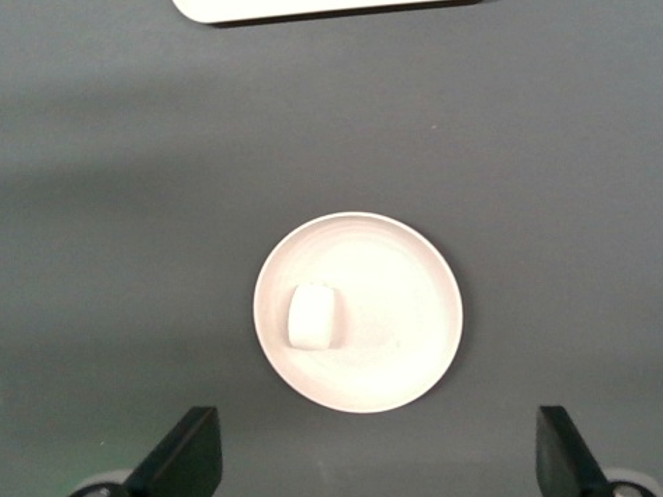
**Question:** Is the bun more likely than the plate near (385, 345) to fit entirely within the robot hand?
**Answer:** Yes.

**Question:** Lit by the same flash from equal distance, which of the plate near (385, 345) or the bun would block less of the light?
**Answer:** The bun.

